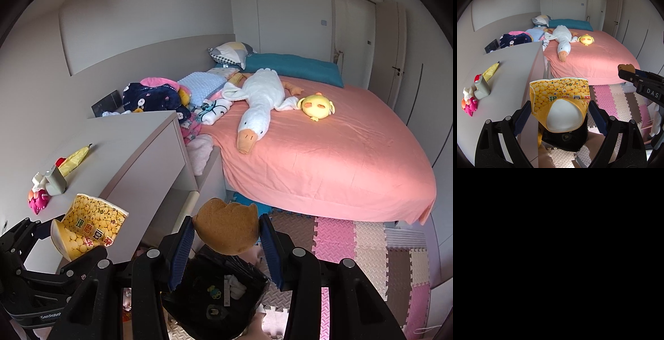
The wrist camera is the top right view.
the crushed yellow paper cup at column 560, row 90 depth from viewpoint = 12.4 cm
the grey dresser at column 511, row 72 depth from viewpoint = 22.3 cm
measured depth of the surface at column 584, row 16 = 205.5 cm
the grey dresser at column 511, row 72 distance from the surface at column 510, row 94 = 8.6 cm
